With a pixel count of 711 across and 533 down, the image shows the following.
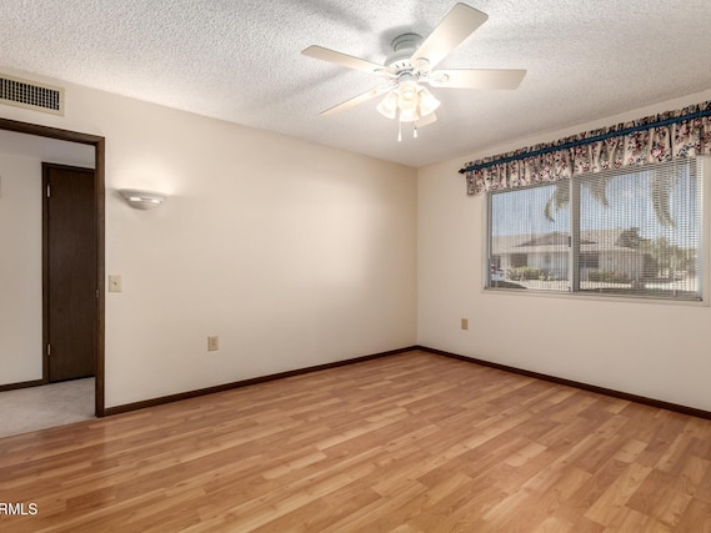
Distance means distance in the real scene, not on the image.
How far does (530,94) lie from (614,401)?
2.58 m

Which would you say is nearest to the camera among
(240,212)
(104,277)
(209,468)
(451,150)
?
(209,468)

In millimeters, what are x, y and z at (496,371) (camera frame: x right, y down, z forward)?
(1509, 1124, 3939)

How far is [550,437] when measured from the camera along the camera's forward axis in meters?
2.42

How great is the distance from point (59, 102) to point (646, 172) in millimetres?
4526

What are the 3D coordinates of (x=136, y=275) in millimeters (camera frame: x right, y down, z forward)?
(-1722, 68, 2836)

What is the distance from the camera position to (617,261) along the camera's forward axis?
3231 millimetres

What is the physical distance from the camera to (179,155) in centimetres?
304

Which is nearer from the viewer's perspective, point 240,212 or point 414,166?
point 240,212

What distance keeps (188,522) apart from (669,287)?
143 inches

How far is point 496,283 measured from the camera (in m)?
4.15

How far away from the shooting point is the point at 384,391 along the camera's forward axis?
329cm

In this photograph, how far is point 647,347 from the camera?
3012 mm

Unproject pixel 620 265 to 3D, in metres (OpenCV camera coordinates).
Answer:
(2.30, -0.01, 3.22)

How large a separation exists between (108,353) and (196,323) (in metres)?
0.66

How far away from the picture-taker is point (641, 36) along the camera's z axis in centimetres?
209

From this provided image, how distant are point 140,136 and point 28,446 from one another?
2259 mm

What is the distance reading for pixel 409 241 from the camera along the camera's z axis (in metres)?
4.85

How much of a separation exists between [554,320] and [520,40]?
2531 mm

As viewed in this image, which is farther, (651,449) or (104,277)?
(104,277)

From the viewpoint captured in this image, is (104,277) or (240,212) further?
(240,212)

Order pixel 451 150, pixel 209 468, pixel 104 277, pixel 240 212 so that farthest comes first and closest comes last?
pixel 451 150 → pixel 240 212 → pixel 104 277 → pixel 209 468

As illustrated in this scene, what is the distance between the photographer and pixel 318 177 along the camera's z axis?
3.94 meters
